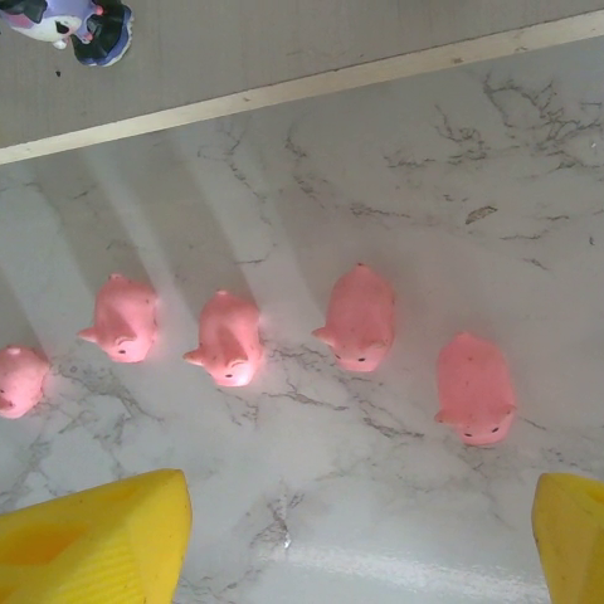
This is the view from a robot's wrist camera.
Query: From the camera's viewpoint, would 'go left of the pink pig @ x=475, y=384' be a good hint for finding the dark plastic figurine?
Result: yes
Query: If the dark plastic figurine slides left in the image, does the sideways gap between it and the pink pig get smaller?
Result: no
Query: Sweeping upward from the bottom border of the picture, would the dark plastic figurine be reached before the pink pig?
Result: no
